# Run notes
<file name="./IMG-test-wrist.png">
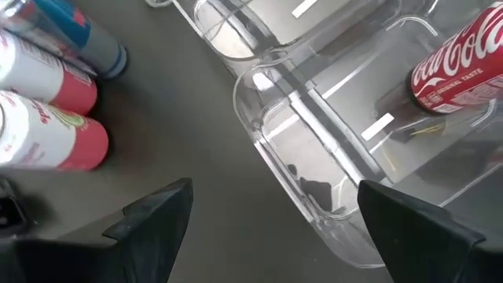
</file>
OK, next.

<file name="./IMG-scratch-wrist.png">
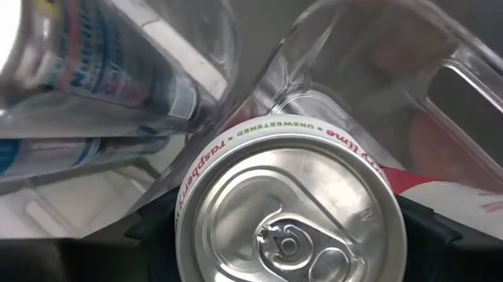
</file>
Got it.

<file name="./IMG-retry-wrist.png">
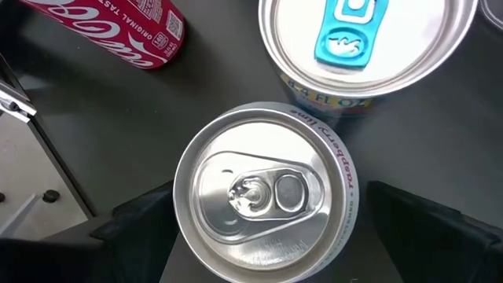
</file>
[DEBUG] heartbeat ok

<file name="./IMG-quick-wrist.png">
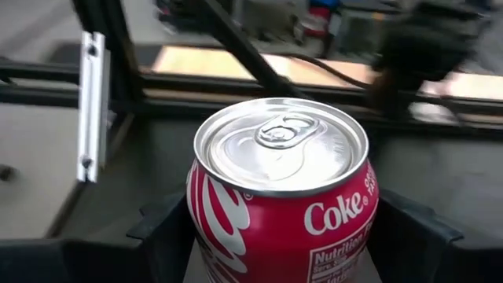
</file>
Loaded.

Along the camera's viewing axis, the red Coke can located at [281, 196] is 7.1 cm out.
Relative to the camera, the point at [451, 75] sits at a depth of 29.4 cm.
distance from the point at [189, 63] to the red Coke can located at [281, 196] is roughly 42.6 cm
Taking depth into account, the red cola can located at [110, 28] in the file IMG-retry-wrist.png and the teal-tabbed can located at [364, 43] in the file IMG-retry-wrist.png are 16.6 cm apart.
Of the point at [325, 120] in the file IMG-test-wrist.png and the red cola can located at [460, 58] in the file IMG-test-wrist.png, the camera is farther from the point at [325, 120] in the file IMG-test-wrist.png.
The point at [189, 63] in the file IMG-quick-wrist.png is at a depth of 44.9 cm.
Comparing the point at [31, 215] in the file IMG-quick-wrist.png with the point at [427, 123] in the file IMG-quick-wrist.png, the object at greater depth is the point at [427, 123] in the file IMG-quick-wrist.png.
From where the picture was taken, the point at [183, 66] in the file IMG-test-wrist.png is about 31.8 cm away.
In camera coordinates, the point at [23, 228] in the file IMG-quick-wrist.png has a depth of 23.1 cm.
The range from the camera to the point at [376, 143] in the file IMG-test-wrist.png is 27.9 cm.
